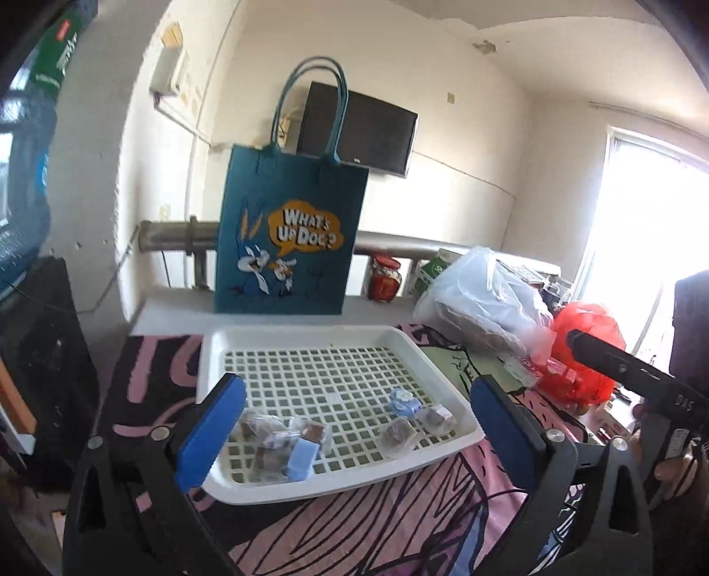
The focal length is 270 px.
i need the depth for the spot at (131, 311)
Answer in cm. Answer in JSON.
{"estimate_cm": 36.7}

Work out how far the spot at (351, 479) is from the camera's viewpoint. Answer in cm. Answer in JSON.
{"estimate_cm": 19.4}

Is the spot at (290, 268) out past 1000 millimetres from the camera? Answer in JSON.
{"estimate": false}

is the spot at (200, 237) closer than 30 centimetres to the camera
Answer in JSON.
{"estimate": false}

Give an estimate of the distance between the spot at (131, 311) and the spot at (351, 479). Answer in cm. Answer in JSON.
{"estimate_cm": 45.7}

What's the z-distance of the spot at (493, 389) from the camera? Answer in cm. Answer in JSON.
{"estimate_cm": 9.0}

